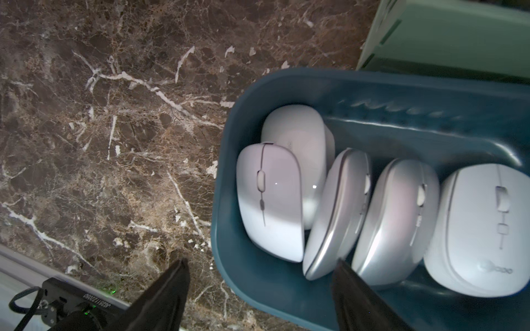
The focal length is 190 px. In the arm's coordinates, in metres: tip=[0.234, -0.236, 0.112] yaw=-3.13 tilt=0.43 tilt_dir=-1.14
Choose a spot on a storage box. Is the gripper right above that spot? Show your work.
Storage box: at (451, 123)
Where the gripper would land: (271, 226)
Gap right in the picture ~ 0.141 m
Gap up in the picture ~ 0.077 m
Picture right, in the arm's axes = (cos(yaw), sin(yaw)) = (cos(-3.13), sin(-3.13)) = (-1.000, -0.012)
Picture up, in the arm's axes = (-sin(yaw), cos(yaw)) = (0.012, -1.000)
Move = gap right * picture right + gap up * picture up = 0.141 * (-1.000, -0.012) + 0.077 * (0.012, -1.000) = (-0.140, -0.079) m
Target = tip + move = (0.234, -0.236) + (-0.140, -0.079) = (0.094, -0.315) m
Length of the move = sqrt((-0.140)**2 + (-0.079)**2) = 0.161 m
Lined up (within 0.02 m)? 0.161 >= 0.02, so no
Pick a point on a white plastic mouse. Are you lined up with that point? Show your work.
White plastic mouse: at (396, 235)
Where the gripper would land: (271, 226)
Gap right in the picture ~ 0.093 m
Gap up in the picture ~ -0.002 m
Picture right, in the arm's axes = (cos(yaw), sin(yaw)) = (cos(-3.13), sin(-3.13)) = (-1.000, -0.012)
Picture up, in the arm's axes = (-sin(yaw), cos(yaw)) = (0.012, -1.000)
Move = gap right * picture right + gap up * picture up = 0.093 * (-1.000, -0.012) + (-0.002) * (0.012, -1.000) = (-0.093, 0.001) m
Target = tip + move = (0.234, -0.236) + (-0.093, 0.001) = (0.141, -0.235) m
Length of the move = sqrt((-0.093)**2 + 0.001**2) = 0.093 m
Lined up (within 0.02 m)? 0.093 >= 0.02, so no
